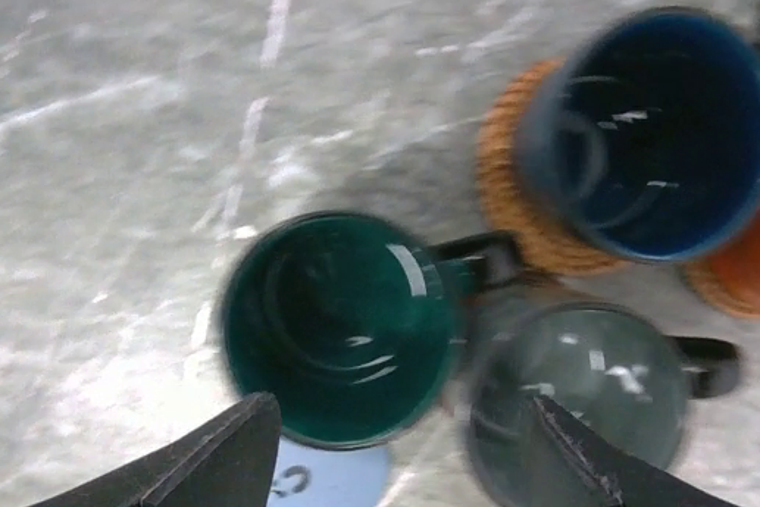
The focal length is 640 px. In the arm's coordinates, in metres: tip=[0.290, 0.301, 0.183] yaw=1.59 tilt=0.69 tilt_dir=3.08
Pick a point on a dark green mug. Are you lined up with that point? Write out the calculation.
Dark green mug: at (340, 315)
Where the gripper would land if lowered vertically: (390, 307)
Offset right in the image: about -0.024 m
Offset up in the image: about -0.006 m
Image right, in the arm's axes = (cos(yaw), sin(yaw)) = (cos(1.59), sin(1.59)) = (-0.019, 1.000)
Image up, in the arm's axes = (-sin(yaw), cos(yaw)) = (-1.000, -0.019)
Move = offset right * image right + offset up * image up = -0.024 * (-0.019, 1.000) + (-0.006) * (-1.000, -0.019) = (0.006, -0.024) m
Goal = tip + move = (0.290, 0.301) + (0.006, -0.024) = (0.296, 0.277) m
Distance to move = sqrt(0.006^2 + (-0.024)^2) = 0.025 m
Lined up (within 0.02 m)? 0.025 >= 0.02, so no
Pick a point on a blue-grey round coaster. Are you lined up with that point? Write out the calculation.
Blue-grey round coaster: at (327, 490)
Where the gripper would land if lowered vertically: (390, 307)
Offset right in the image: about -0.034 m
Offset up in the image: about -0.100 m
Image right, in the arm's axes = (cos(yaw), sin(yaw)) = (cos(1.59), sin(1.59)) = (-0.019, 1.000)
Image up, in the arm's axes = (-sin(yaw), cos(yaw)) = (-1.000, -0.019)
Move = offset right * image right + offset up * image up = -0.034 * (-0.019, 1.000) + (-0.100) * (-1.000, -0.019) = (0.101, -0.032) m
Goal = tip + move = (0.290, 0.301) + (0.101, -0.032) = (0.391, 0.269) m
Distance to move = sqrt(0.101^2 + (-0.032)^2) = 0.106 m
Lined up (within 0.02 m)? 0.106 >= 0.02, so no
